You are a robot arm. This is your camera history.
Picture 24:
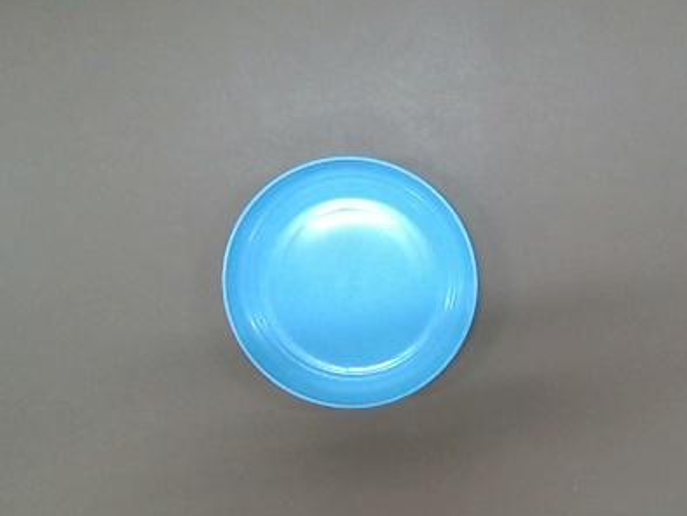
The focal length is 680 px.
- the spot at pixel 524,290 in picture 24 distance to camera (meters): 0.539
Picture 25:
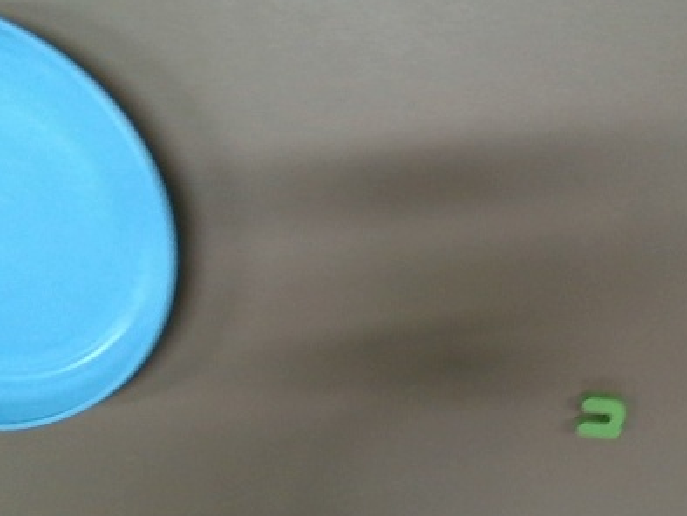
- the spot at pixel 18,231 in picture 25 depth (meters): 0.342
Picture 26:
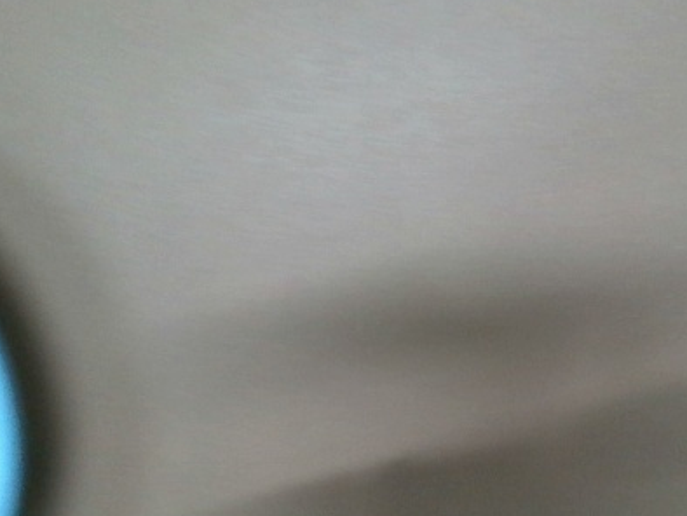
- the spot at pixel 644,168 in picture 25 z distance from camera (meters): 0.311
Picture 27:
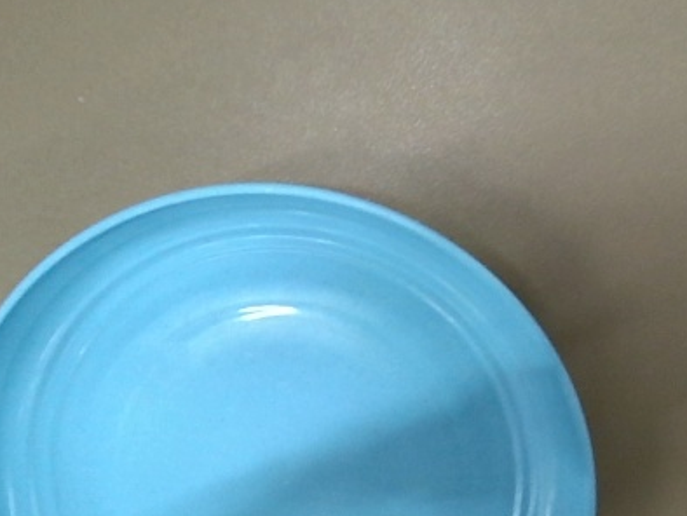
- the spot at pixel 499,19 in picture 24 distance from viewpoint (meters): 0.523
